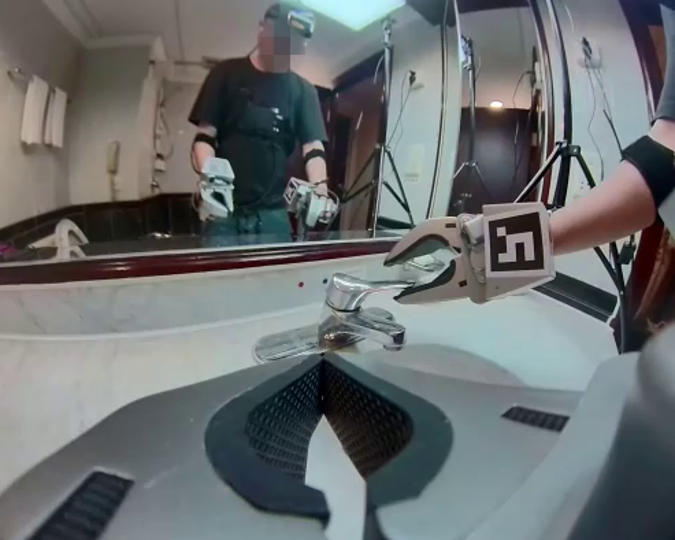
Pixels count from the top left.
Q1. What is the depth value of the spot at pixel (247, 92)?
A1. About 57.5 centimetres

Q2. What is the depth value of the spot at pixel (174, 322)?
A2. About 27.4 centimetres

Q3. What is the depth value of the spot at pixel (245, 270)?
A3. About 30.8 centimetres

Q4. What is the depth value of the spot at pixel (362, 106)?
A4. About 135.4 centimetres

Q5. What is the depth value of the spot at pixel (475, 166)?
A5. About 70.3 centimetres

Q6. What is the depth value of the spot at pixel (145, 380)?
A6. About 18.7 centimetres

